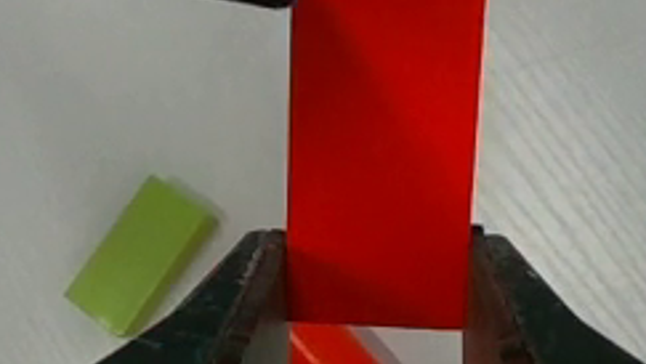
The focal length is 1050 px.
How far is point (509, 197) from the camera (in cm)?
34.5
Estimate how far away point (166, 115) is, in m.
0.369
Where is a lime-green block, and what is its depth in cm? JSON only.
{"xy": [160, 227], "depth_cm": 34.8}
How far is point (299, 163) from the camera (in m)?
0.135
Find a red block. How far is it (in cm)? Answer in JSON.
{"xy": [386, 67], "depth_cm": 13.1}
